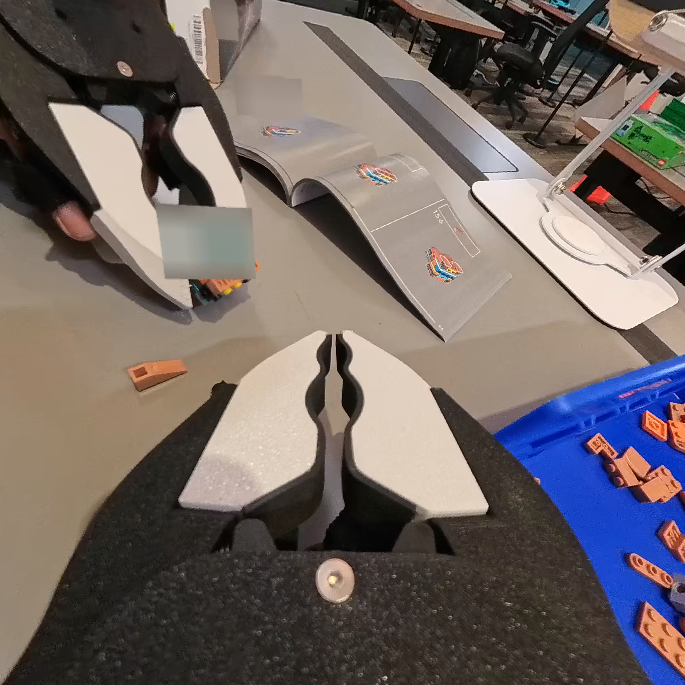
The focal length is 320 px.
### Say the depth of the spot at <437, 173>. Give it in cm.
39.0 cm

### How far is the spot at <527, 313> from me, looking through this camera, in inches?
11.2 in

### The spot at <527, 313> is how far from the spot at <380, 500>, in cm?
27.3 cm

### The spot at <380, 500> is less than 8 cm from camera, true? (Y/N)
Y

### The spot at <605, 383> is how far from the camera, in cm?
9.9 cm

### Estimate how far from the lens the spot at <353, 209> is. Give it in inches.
9.5 in

